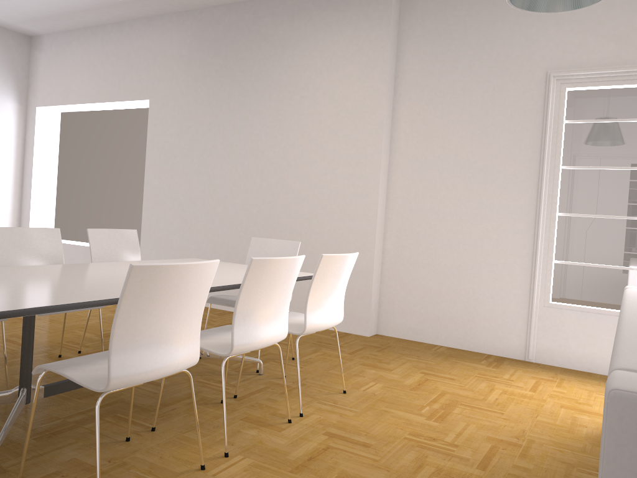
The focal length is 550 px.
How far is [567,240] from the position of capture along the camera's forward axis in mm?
4723

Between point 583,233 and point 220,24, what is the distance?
4.47 m

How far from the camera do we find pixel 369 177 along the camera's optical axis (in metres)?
5.40

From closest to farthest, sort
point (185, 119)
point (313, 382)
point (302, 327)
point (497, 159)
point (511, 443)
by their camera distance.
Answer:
point (511, 443) → point (302, 327) → point (313, 382) → point (497, 159) → point (185, 119)

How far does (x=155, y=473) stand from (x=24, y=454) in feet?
1.70

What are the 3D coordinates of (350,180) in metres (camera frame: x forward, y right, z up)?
(5.51, 0.32, 0.47)

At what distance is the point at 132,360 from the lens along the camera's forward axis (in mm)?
2044

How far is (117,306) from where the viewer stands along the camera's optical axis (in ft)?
6.43

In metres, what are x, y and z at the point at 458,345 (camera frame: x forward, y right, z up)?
(5.12, 1.30, -1.10)

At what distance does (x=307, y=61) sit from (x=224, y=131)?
1269 millimetres

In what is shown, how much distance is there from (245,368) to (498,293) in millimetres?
2388

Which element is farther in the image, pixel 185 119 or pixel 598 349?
pixel 185 119

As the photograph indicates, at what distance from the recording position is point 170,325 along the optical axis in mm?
2176

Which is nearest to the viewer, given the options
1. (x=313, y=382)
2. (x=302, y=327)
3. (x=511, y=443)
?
(x=511, y=443)

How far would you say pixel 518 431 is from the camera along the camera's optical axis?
313 centimetres

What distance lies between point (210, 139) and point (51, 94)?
308cm

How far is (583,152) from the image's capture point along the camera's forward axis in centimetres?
467

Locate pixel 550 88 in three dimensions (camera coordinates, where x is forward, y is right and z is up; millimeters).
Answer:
(4728, 1987, 1194)

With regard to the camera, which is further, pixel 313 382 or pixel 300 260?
pixel 313 382

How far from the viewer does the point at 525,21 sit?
487 centimetres

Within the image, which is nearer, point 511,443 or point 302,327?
point 511,443

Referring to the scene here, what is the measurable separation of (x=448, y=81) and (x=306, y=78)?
1.49 meters

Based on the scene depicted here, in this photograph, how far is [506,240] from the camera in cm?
493
